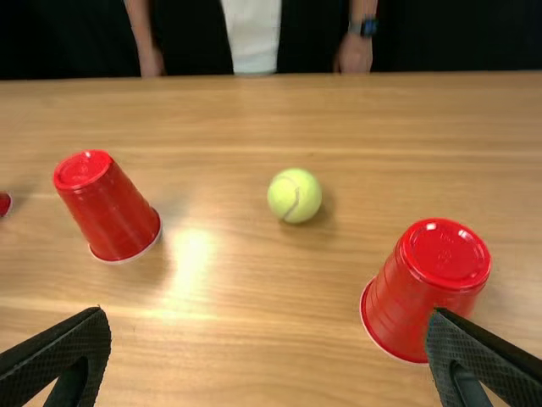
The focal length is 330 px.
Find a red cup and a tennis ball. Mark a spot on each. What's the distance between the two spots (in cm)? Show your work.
Red cup: pixel (437, 266), depth: about 23.5 cm
Tennis ball: pixel (294, 192), depth: about 37.1 cm
Difference across the image: about 10.8 cm
Depth difference = 37.1 - 23.5 = 13.6 cm
Straight-line distance = sqrt(difference across the image^2 + depth difference^2) = sqrt(10.8^2 + 13.6^2) = 17.4 cm
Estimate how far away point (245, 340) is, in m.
0.33
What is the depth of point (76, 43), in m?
0.77
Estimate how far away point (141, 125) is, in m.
0.60
